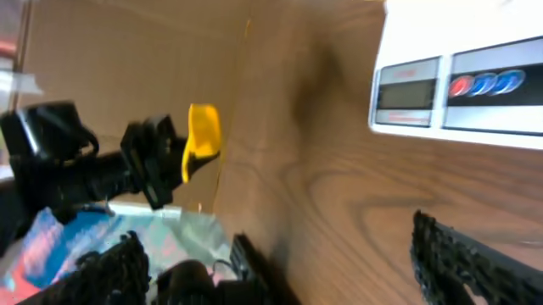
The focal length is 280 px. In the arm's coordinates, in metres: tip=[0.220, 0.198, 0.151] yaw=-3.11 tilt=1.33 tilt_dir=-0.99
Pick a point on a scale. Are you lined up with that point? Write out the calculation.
Scale: at (456, 89)
Where the gripper would land if lowered straight down: (537, 279)
Offset right in the picture ≈ 0.017 m (measured in the arm's xy plane; from this camera angle, the point appears left of the landing spot)
Offset up in the picture ≈ 0.121 m
Picture right, in the arm's axes = (cos(yaw), sin(yaw)) = (cos(-3.11), sin(-3.11)) = (-1.000, -0.032)
Picture up, in the arm's axes = (-sin(yaw), cos(yaw)) = (0.032, -1.000)
Move = offset right × picture right + offset up × picture up = 0.017 × (-1.000, -0.032) + 0.121 × (0.032, -1.000) = (-0.013, -0.122) m
New position = tip + move = (0.220, 0.198) + (-0.013, -0.122) = (0.207, 0.076) m
Length of the move = √((-0.013)² + (-0.122)²) = 0.123 m
Lined up (within 0.02 m)? 0.123 ≥ 0.02, so no
